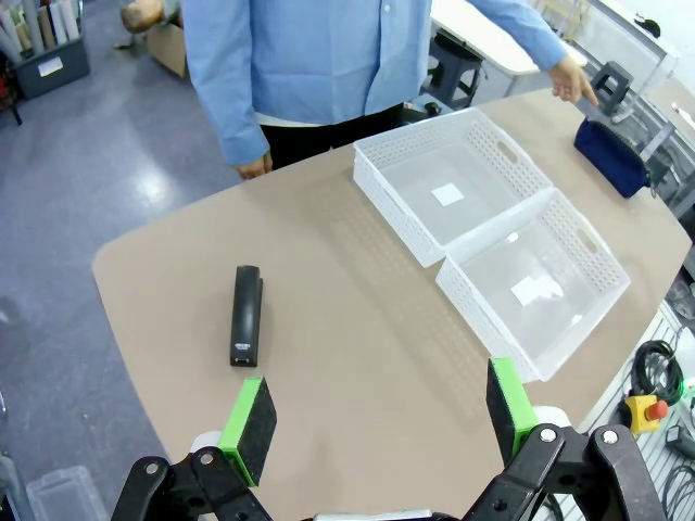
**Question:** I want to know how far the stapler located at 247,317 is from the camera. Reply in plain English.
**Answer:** From the lens, the stapler located at 247,317 is about 43.9 centimetres away.

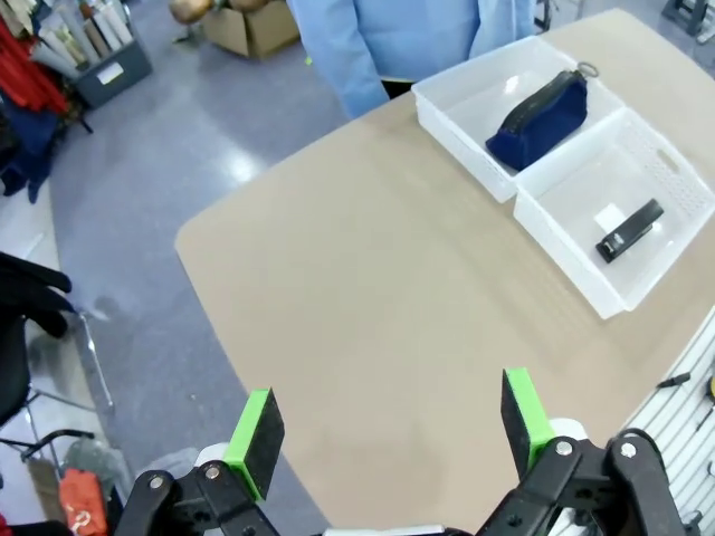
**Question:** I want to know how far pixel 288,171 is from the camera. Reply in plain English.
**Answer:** From the lens, pixel 288,171 is about 60.1 centimetres away.

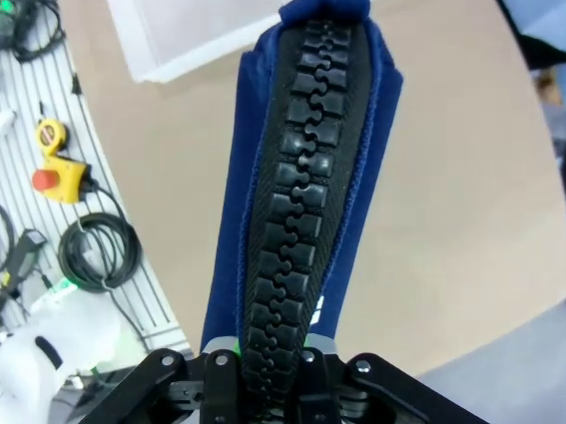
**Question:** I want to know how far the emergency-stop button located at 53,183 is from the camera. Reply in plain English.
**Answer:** From the lens, the emergency-stop button located at 53,183 is about 52.7 centimetres away.

